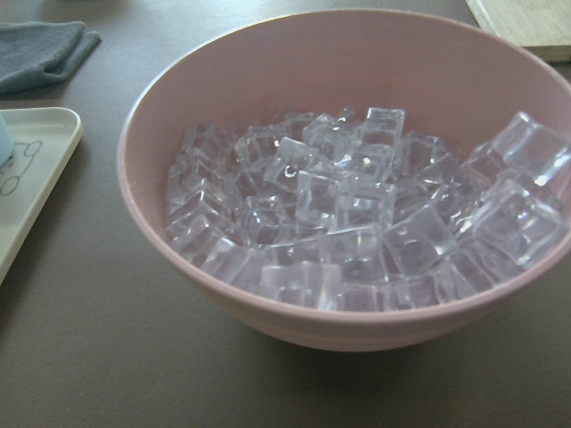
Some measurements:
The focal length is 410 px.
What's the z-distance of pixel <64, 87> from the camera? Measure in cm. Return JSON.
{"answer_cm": 39.1}
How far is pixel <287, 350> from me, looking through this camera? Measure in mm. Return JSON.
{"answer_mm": 216}
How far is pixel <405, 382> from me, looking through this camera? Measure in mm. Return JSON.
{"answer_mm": 202}
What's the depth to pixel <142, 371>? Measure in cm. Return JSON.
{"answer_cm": 21.5}
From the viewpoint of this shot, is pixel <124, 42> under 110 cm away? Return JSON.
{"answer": true}
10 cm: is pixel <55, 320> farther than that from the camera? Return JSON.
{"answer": true}
